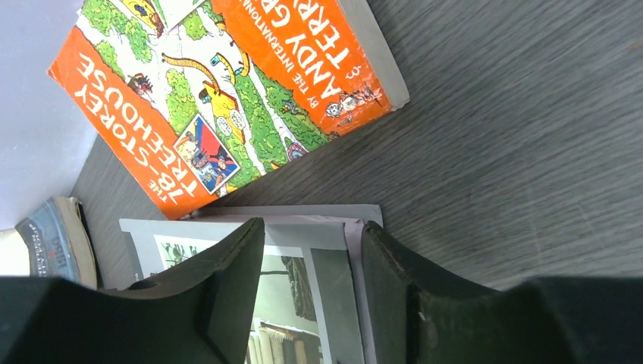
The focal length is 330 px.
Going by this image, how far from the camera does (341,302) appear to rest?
5.58 inches

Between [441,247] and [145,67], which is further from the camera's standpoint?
[145,67]

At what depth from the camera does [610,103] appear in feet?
0.340

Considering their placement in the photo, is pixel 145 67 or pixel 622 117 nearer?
pixel 622 117

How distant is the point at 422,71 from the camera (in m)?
0.138

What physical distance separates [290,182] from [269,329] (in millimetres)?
82

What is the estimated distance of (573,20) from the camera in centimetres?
10.6

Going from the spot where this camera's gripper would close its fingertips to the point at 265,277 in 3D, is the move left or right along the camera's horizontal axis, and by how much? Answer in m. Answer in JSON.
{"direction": "left", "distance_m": 0.023}

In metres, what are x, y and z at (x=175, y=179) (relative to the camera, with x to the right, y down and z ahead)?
(-0.094, -0.005, 0.218)

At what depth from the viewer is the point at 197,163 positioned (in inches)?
7.84

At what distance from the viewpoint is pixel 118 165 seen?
1.153ft

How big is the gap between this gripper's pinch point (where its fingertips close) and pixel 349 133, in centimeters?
5.1

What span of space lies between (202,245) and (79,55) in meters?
0.140

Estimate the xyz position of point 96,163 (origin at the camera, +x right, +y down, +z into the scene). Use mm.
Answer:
(-267, -28, 394)

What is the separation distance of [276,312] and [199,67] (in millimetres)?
130

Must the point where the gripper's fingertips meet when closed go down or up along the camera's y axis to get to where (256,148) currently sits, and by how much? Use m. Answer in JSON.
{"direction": "up", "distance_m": 0.038}

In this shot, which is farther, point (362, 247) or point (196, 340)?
point (362, 247)

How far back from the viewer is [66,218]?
0.435m

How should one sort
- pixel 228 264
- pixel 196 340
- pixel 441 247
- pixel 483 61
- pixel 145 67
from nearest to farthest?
pixel 196 340
pixel 228 264
pixel 483 61
pixel 441 247
pixel 145 67

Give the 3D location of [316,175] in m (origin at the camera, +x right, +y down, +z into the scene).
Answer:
(-0.001, -0.006, 0.183)

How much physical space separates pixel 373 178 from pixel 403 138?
25 mm

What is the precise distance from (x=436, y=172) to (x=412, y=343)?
8.9 centimetres

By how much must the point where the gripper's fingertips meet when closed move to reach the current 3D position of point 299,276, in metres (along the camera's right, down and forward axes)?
(-0.005, 0.024, 0.002)

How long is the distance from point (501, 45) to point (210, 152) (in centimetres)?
15.0

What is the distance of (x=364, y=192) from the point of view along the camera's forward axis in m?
0.166

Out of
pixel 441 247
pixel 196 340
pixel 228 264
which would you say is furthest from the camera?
pixel 441 247

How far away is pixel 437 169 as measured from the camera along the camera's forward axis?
0.141m
